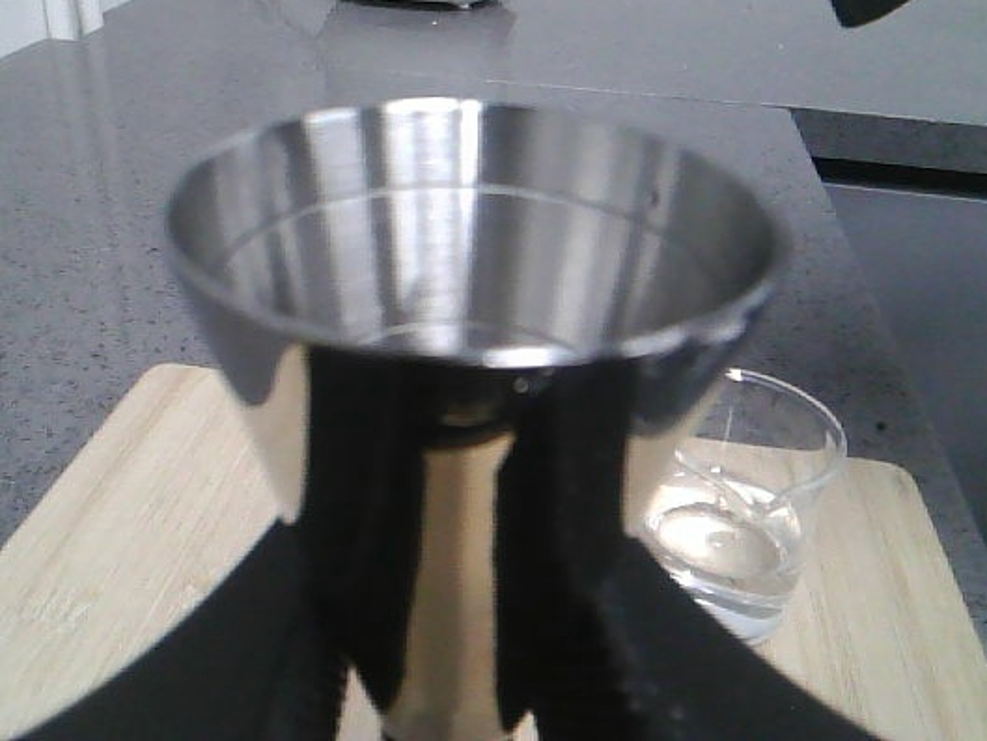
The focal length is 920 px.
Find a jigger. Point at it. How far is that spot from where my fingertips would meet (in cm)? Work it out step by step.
Where the fingertips would meet: at (445, 517), depth: about 11.6 cm
Jigger: at (471, 307), depth: about 10.7 cm
Forward = object depth - fingertip depth = 10.7 - 11.6 = -0.9 cm
Right of the fingertips: about 0.3 cm
Down from the fingertips: about -2.7 cm
Total distance = sqrt(forward^2 + right^2 + down^2) = sqrt((-0.9)^2 + 0.3^2 + (-2.7)^2) = 2.9 cm
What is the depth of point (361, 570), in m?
0.068
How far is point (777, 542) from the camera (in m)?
0.283
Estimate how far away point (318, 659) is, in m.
0.083
